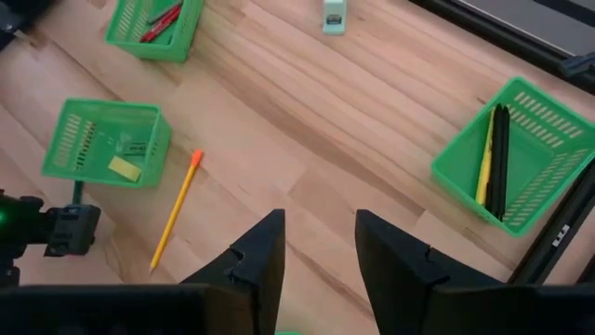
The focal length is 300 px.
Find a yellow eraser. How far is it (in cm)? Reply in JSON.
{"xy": [121, 167], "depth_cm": 43.9}
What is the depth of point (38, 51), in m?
0.528
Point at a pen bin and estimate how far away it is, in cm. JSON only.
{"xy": [552, 133], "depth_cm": 35.5}
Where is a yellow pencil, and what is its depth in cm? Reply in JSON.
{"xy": [197, 156], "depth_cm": 43.0}
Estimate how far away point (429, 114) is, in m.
0.404
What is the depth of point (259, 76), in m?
0.454
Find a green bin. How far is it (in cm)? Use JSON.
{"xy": [128, 27], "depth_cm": 47.2}
